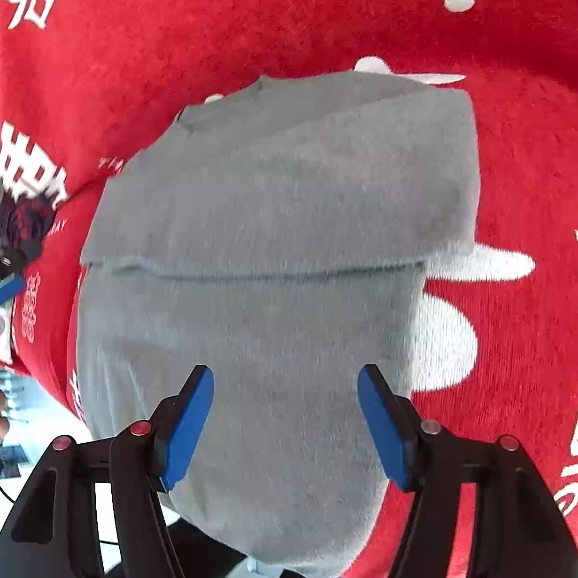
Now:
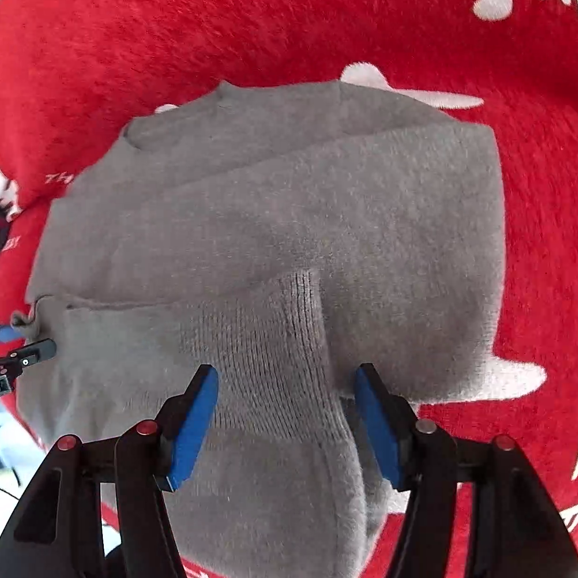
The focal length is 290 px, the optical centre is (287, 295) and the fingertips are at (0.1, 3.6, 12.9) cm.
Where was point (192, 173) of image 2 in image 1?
[240, 141]
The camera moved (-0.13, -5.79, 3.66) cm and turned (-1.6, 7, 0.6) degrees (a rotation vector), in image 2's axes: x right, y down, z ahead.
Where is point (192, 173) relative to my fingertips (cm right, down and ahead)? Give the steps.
Same point in image 1: (240, 141)
Lens distortion: too large to triangulate
Estimated depth ≈ 20.3 cm
Right of the camera ≈ -7.4 cm
Down from the camera ≈ -9.6 cm
From the fingertips = (right, down, depth) − fingertips = (-7.4, -9.6, 20.3) − (0.1, 3.6, 12.9) = (-7.5, -13.2, 7.4) cm
Would closing now pinch that exact spot? no
